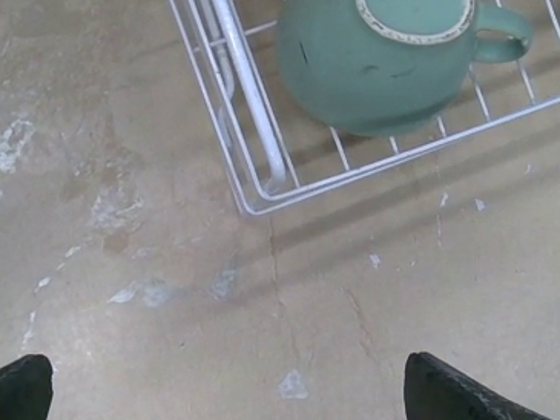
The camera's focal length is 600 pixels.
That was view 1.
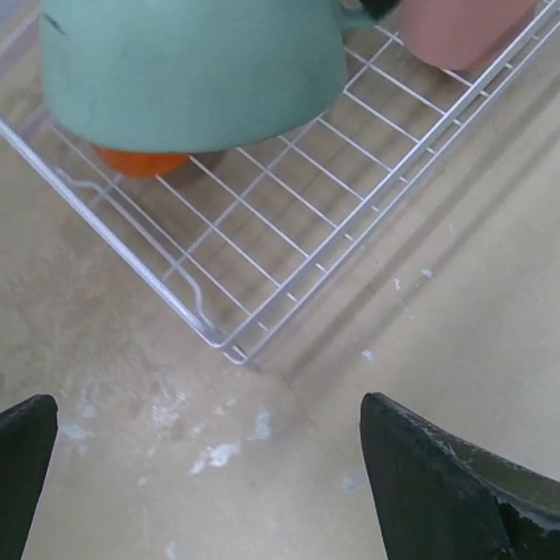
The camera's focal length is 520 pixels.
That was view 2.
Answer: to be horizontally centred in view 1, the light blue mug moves left.
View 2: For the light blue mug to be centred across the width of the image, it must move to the right.
